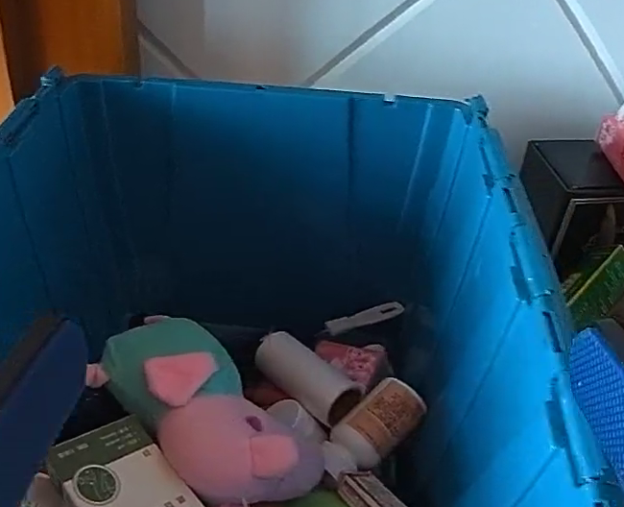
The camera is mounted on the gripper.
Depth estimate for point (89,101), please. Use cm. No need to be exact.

about 55 cm

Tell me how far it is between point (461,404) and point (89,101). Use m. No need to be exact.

about 0.45 m

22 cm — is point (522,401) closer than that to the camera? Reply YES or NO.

NO

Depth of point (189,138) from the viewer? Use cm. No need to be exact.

about 57 cm

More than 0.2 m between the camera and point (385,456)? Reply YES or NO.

YES

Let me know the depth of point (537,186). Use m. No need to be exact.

about 0.73 m

